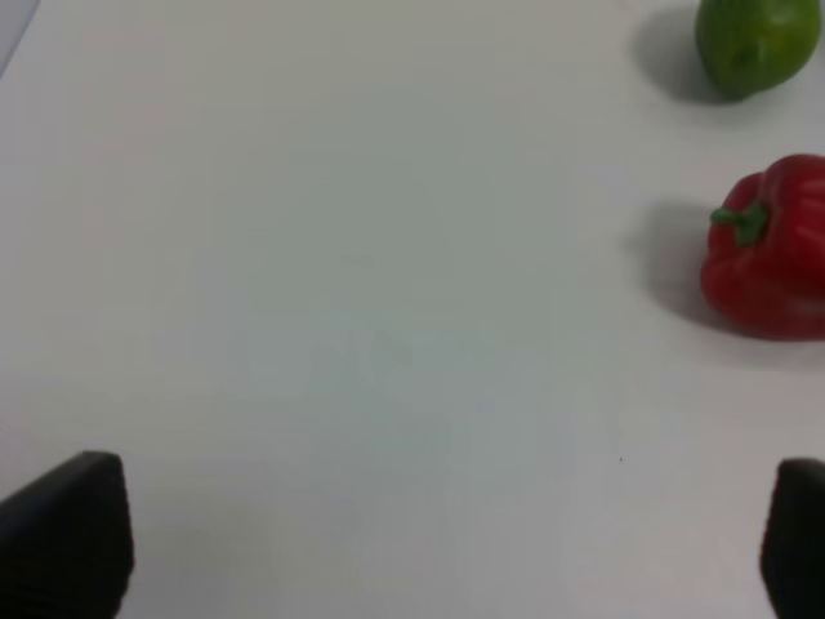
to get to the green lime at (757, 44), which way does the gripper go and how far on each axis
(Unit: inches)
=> Right: 7.0 in, up: 1.7 in, forward: 13.3 in
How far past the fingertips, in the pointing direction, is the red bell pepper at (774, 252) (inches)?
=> 9.6 in
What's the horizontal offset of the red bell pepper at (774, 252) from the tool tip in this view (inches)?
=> Right: 6.4 in
